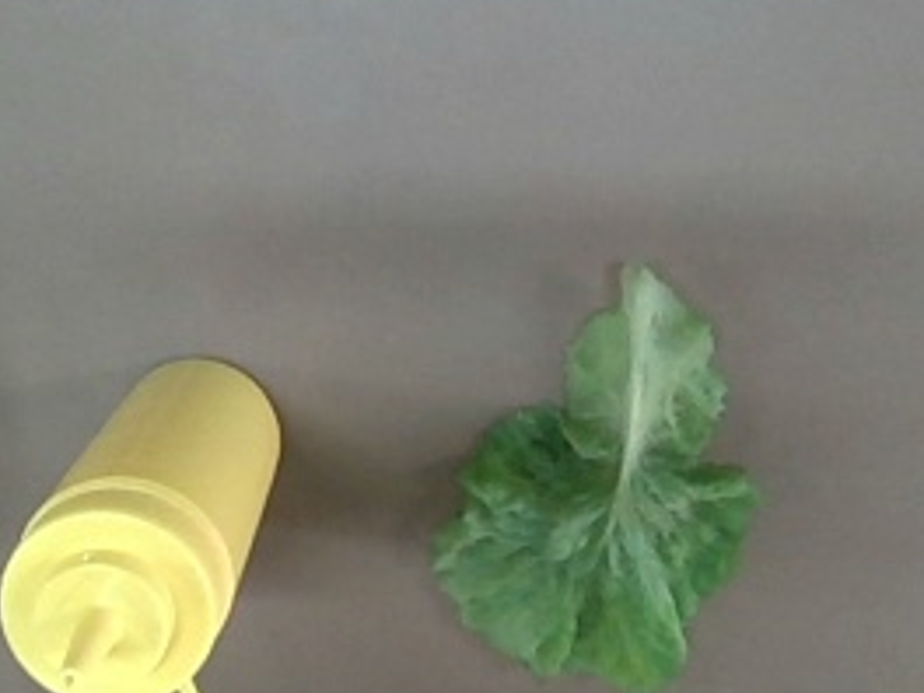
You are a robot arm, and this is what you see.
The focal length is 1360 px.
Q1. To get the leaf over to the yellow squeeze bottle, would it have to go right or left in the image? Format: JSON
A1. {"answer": "left"}

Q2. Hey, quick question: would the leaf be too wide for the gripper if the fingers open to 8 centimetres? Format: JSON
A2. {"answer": true}

